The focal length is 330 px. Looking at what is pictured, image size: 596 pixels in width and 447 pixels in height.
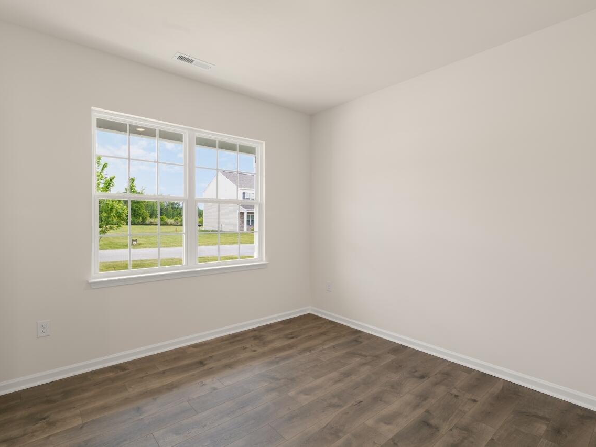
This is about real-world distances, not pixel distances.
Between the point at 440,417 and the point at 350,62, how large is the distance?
301 centimetres

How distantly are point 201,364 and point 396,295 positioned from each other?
2.11 meters

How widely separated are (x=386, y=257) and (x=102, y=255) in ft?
9.54

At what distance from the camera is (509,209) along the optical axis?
2771mm

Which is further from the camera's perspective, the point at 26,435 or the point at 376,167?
the point at 376,167

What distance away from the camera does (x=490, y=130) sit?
2867mm

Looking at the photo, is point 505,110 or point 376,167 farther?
point 376,167

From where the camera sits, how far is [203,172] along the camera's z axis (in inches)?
144

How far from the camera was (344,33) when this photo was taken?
2.63 m

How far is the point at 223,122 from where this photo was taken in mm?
3687

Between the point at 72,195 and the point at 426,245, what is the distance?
3.31 m

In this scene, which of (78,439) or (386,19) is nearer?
(78,439)

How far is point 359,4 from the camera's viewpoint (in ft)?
7.51

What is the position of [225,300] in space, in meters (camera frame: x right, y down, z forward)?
(-0.83, 0.88, 3.72)

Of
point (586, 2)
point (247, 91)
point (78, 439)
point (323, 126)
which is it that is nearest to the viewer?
point (78, 439)

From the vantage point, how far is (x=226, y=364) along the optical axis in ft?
9.63

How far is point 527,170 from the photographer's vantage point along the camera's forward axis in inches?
105

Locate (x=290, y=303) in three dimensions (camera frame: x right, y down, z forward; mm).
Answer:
(-102, 1082, 4389)

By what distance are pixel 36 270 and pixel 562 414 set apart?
13.2ft

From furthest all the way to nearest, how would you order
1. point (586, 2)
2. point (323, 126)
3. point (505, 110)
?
1. point (323, 126)
2. point (505, 110)
3. point (586, 2)

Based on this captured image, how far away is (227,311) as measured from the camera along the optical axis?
12.2 feet

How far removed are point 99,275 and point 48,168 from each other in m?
0.99

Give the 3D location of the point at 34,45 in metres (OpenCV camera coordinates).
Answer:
(-2.09, -1.41, 2.54)
